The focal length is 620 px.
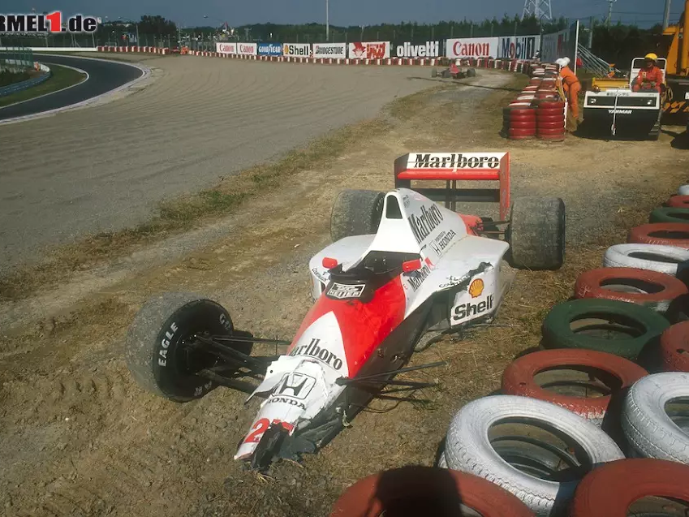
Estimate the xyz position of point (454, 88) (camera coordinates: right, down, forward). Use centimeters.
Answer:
(530, -814, 2958)

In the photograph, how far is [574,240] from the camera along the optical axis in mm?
9082

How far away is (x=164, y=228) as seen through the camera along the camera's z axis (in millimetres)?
10393

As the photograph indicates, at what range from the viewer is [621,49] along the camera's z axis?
38505 millimetres

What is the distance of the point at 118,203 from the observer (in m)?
12.0

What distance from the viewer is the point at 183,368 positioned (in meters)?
5.09

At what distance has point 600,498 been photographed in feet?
9.36

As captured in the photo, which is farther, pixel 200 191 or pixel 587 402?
pixel 200 191

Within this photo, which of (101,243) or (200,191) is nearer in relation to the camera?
(101,243)

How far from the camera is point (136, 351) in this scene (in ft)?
15.8

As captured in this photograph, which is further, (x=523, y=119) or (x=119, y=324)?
(x=523, y=119)

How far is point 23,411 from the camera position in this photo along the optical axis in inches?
207

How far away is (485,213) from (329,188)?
348 cm

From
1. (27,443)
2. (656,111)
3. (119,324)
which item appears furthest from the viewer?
(656,111)

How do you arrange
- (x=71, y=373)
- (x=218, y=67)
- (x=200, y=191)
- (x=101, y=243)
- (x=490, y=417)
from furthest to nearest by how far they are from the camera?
(x=218, y=67)
(x=200, y=191)
(x=101, y=243)
(x=71, y=373)
(x=490, y=417)

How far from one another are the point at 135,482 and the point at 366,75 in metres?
38.9

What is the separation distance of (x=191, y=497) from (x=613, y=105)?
50.7ft

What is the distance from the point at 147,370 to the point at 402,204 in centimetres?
274

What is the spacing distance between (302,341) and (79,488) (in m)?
1.86

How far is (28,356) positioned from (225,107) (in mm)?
21690

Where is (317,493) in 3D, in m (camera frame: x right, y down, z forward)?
(-0.18, 1.56, 4.11)

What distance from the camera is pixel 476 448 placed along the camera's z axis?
353cm

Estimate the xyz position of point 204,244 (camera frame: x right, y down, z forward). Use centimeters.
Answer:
(-216, -21, 952)
